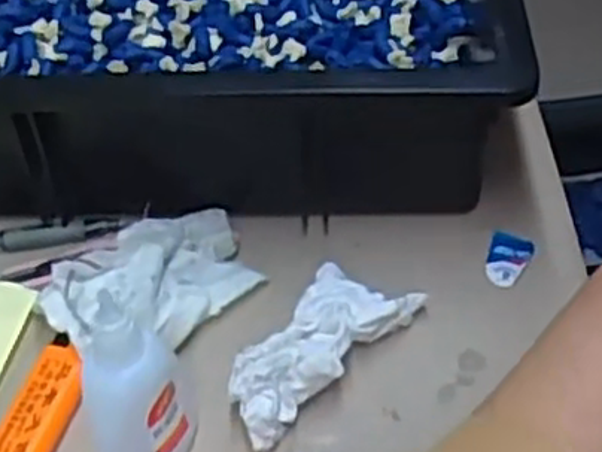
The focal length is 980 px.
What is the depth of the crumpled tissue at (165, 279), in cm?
43.9
